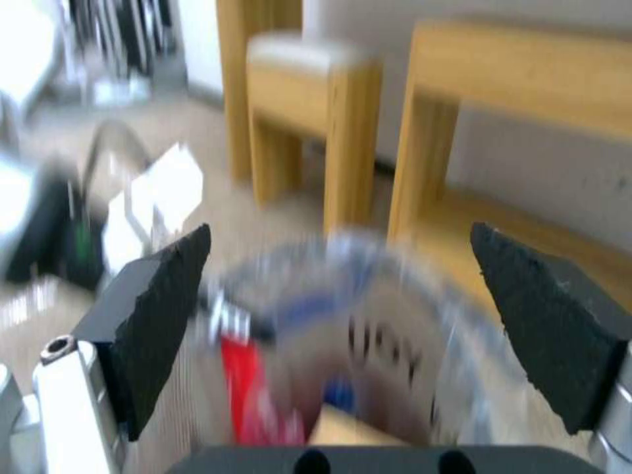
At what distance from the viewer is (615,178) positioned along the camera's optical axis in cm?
86.0

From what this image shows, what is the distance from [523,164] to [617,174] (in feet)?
0.70

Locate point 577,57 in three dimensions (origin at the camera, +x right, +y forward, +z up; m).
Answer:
(0.420, 0.515, 0.215)

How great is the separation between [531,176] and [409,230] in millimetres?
483

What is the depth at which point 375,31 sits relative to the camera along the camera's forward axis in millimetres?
1185

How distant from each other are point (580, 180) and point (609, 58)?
1.709 feet

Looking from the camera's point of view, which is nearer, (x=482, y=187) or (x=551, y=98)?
(x=551, y=98)

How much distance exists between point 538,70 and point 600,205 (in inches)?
22.27

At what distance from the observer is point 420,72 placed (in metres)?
0.63

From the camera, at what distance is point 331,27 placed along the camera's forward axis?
128.7cm

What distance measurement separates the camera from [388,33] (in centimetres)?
115.6

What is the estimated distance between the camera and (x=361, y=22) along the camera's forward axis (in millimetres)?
1208

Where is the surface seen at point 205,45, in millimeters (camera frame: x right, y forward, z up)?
(-666, 1953, 872)

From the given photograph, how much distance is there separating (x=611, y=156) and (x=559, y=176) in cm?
11.5

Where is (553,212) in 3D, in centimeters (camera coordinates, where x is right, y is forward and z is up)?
(72.7, 97.4, 5.5)

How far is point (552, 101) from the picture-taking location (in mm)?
551

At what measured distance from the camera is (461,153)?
3.588 ft

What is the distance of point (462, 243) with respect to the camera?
0.76 meters

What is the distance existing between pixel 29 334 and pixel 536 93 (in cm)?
106.7
